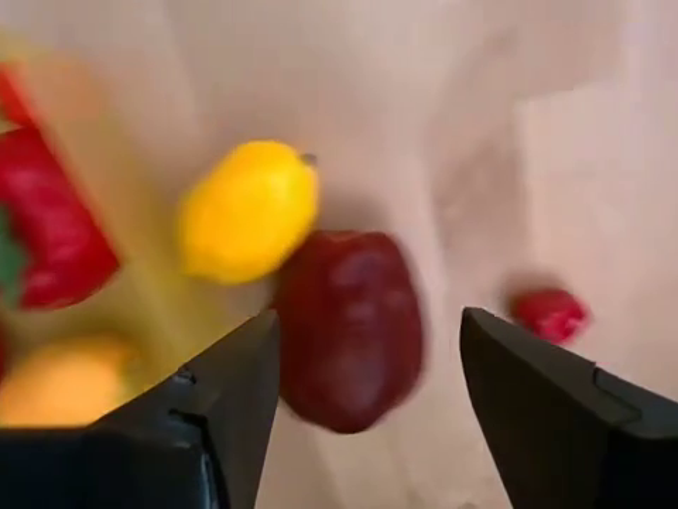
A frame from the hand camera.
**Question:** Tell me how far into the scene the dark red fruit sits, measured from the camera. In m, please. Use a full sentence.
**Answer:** Judging by eye, the dark red fruit is 0.185 metres from the camera.

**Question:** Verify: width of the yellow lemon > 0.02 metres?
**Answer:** Yes.

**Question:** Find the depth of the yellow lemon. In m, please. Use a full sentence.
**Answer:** From where the picture was taken, the yellow lemon is about 0.183 metres away.

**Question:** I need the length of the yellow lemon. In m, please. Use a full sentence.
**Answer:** The real-world length of the yellow lemon comes to approximately 0.072 metres.

